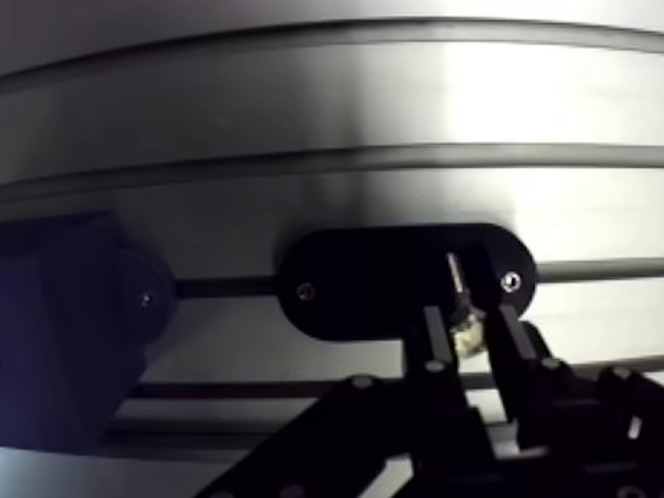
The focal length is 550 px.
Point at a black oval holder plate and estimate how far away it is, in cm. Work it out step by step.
Position in the image: (362, 276)
Opposite edges: (276, 288), (536, 276)
Span in the image = sqrt((536 - 276)**2 + (288 - 276)**2) = 260 px
Real span ~ 10.3 cm
Distance from the camera = focal length * real span / span in the image = 550 * 10.3 / 260 = 21.8 cm
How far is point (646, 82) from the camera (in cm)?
20.0
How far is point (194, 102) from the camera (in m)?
0.201
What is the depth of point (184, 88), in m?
0.199
